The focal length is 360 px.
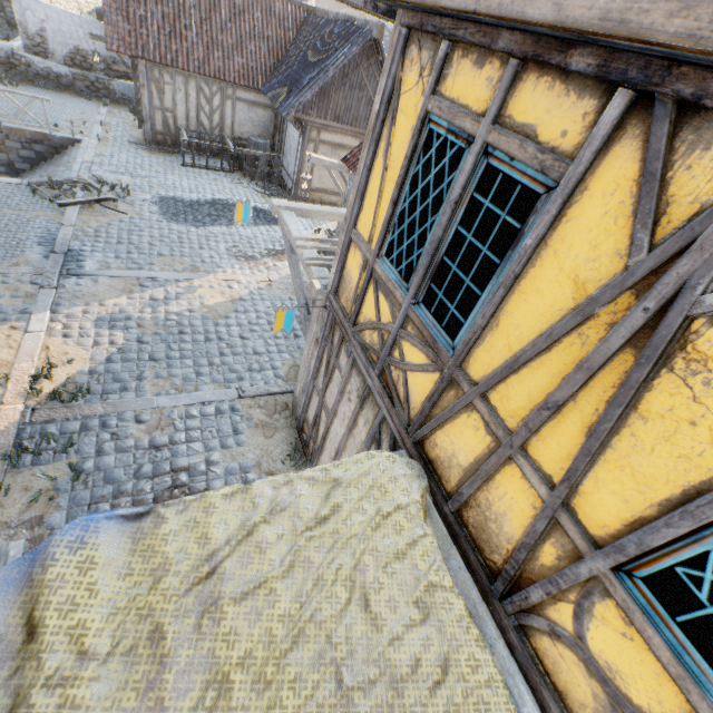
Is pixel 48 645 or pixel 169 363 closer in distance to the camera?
pixel 48 645

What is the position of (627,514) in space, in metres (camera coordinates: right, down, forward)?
(1.33, 0.77, 1.75)

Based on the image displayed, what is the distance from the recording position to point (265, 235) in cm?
1202

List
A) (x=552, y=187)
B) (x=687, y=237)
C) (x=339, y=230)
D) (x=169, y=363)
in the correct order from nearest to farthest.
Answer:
1. (x=687, y=237)
2. (x=552, y=187)
3. (x=169, y=363)
4. (x=339, y=230)

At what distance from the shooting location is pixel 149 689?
1720 millimetres

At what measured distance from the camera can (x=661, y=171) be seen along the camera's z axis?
5.00ft

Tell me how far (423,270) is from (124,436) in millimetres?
5505

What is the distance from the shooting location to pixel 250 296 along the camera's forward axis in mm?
9328

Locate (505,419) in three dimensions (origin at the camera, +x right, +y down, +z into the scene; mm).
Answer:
(991, 419, 2375)

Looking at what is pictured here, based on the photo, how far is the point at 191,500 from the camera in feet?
7.79

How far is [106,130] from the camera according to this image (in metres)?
14.6

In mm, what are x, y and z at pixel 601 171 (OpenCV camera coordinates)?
(1205, -914, 1757)

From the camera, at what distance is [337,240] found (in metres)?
6.36

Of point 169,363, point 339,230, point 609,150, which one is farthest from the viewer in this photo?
point 339,230

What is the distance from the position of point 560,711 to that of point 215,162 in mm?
18402

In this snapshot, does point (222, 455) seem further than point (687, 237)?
Yes

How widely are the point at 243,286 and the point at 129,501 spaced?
19.6 ft

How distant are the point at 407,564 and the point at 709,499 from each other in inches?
67.0

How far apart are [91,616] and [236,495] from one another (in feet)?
3.01

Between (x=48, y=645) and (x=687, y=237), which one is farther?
(x=48, y=645)

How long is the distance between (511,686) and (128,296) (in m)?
9.16

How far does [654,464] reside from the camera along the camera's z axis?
1636 millimetres

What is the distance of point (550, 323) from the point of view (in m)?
2.04
